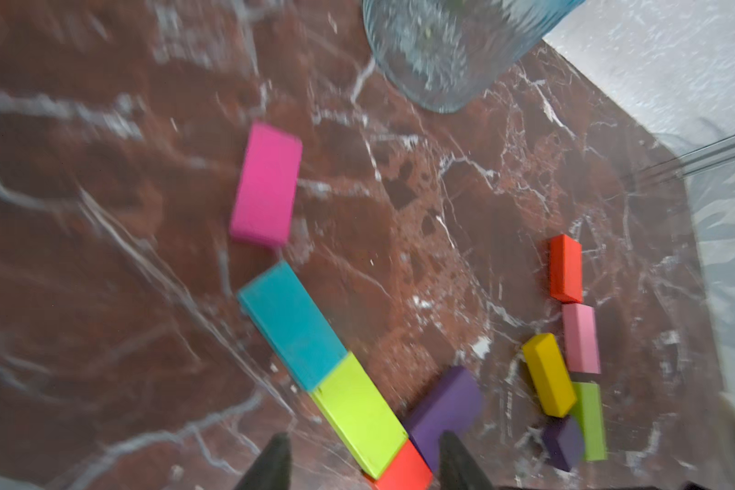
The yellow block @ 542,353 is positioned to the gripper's right.
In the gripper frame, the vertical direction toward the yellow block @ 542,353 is down.
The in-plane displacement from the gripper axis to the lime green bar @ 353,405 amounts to 0.6 centimeters left and 4.9 centimeters down.
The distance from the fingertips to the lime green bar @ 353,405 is 7.6 centimeters.
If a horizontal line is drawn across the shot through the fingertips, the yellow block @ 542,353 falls above it.
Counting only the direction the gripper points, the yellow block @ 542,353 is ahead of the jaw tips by 13.9 centimeters.
